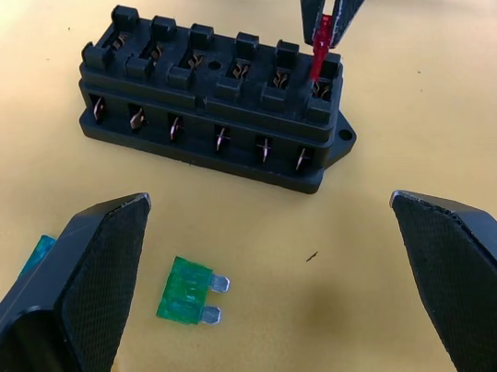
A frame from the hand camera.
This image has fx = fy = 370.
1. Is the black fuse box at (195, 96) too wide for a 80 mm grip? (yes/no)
No.
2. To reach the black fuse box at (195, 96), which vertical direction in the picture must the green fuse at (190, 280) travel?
up
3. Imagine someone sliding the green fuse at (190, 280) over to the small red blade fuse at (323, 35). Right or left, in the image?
right
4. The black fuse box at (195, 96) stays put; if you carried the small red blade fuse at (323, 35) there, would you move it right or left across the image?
left
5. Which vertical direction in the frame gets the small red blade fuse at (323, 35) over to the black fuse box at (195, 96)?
down
